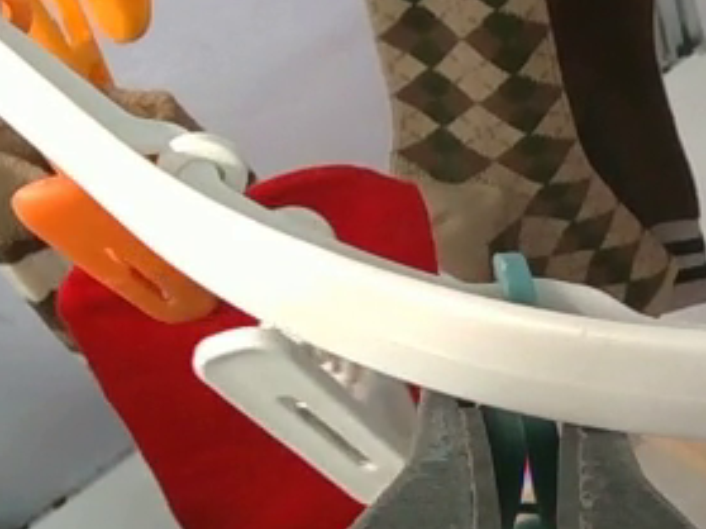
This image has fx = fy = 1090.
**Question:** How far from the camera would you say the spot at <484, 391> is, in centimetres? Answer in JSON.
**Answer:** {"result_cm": 11.6}

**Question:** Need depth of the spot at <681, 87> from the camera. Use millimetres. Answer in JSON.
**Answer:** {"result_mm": 867}

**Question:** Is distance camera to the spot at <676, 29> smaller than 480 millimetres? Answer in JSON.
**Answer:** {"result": false}

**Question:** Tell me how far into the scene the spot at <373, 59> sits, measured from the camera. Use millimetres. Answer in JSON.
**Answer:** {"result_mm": 863}

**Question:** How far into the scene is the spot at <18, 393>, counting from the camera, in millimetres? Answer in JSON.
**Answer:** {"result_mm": 837}

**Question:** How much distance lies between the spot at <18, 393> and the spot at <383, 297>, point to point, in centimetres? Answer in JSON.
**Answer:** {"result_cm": 76.1}

